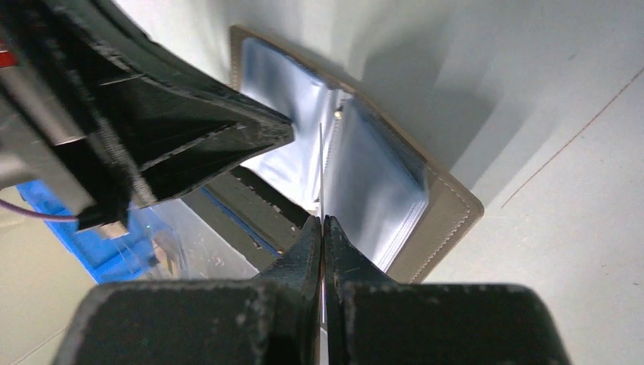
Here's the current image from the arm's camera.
how far away is the point at (314, 207) from the camera in this shot
(in centimeters)
about 21.9 centimetres
Q: distance between the point at (8, 119) and the point at (380, 230)? (in centimeters)
about 14.6 centimetres
From this vantage point, how far off is the point at (79, 212)? (in centimeters)
about 13.4 centimetres
What distance is the point at (288, 23) from the camera at? (in centimeters)
about 15.8 centimetres
Could you check which is nearer to the camera, the point at (380, 230) or the point at (8, 119)?
the point at (8, 119)
how far is it the point at (532, 217) to the point at (314, 207)
(in centimeters)
about 12.7 centimetres
